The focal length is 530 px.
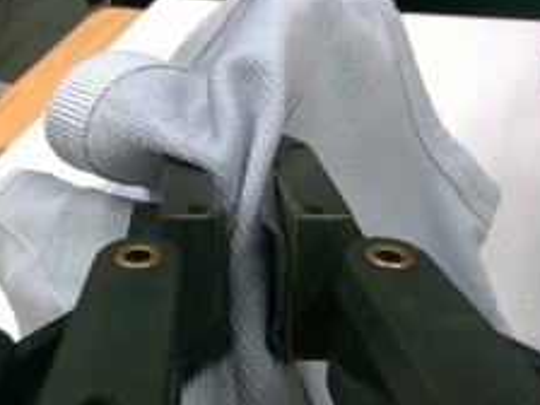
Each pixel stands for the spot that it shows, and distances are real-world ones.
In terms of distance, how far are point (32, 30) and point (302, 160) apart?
84.35 inches

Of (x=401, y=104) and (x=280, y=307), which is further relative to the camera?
(x=401, y=104)

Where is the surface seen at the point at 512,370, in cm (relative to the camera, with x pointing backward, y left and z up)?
(-5.9, -2.5, -1.8)

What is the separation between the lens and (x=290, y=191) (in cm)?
9.1

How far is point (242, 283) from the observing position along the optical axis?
3.61 inches

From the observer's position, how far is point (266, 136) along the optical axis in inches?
3.86

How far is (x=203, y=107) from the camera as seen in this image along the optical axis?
106mm

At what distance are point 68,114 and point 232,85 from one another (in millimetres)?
36

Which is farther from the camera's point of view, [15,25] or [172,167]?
[15,25]

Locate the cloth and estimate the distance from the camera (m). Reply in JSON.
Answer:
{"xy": [314, 87], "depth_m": 0.127}

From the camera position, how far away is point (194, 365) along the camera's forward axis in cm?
9.0

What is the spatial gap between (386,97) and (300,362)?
0.251ft

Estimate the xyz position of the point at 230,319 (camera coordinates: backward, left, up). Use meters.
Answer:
(-0.091, 0.007, -0.020)

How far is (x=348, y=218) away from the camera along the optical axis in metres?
0.09

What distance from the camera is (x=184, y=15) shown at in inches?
19.89

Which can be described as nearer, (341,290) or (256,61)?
(341,290)

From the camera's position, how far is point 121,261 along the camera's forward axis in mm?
73

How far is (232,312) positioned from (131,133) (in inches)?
1.61
